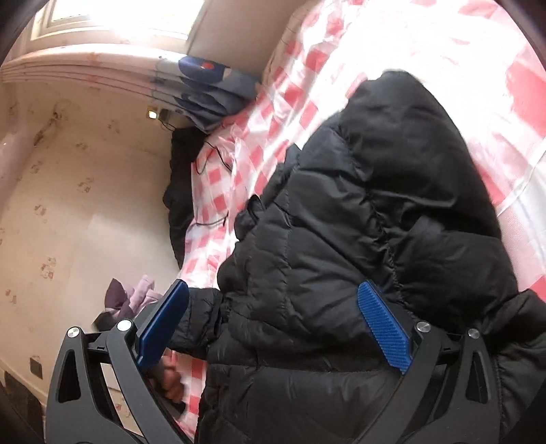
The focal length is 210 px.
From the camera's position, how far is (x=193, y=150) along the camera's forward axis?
918 mm

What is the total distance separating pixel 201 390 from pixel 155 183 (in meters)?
1.101

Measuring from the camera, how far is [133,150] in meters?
1.110

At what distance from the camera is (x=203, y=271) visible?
0.657 m

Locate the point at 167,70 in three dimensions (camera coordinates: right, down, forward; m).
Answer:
(-0.426, -0.624, 0.613)

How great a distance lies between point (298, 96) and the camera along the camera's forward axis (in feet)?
1.406

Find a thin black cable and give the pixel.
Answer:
[223, 162]

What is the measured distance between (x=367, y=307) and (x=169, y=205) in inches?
37.44

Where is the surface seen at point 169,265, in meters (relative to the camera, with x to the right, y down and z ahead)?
(-0.503, 0.212, 0.936)

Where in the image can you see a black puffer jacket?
(358, 219)

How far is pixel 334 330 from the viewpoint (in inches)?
4.98

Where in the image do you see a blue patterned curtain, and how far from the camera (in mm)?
(212,88), 731 mm

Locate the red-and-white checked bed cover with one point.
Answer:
[426,44]

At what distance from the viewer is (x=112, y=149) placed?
3.370 feet

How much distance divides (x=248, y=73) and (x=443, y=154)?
912mm

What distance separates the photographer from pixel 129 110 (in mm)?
895

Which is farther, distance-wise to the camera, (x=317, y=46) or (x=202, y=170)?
(x=202, y=170)

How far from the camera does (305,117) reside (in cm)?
39.7

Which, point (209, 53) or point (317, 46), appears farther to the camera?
point (209, 53)

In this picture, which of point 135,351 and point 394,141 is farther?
point 394,141

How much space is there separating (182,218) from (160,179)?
0.473 m
